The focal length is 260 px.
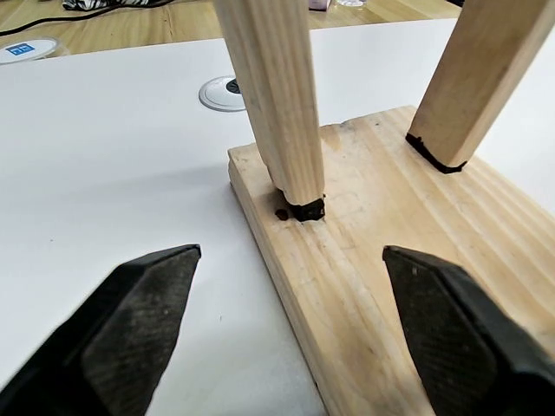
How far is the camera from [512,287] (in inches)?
4.43

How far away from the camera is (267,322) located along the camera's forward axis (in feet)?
0.405

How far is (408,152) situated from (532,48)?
0.227 feet

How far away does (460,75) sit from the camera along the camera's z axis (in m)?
0.130

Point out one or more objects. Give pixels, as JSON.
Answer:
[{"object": "round cable port", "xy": [227, 89]}]

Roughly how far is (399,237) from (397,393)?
0.066 metres

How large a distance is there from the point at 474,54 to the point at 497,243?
8.9 cm

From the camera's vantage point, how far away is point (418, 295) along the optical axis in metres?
0.073

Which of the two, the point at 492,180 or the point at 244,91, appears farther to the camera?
the point at 492,180

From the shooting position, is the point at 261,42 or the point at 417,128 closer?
the point at 261,42

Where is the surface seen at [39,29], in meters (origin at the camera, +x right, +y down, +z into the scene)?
(-0.359, -0.291, 0.373)

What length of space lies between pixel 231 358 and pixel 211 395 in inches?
0.60

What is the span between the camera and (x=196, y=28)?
37.9 centimetres

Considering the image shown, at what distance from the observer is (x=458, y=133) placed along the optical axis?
14.2cm

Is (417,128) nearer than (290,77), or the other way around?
(290,77)

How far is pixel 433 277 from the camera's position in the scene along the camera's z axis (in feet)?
0.215

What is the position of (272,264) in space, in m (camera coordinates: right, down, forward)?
(-0.006, 0.018, 0.127)

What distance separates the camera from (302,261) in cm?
11.6
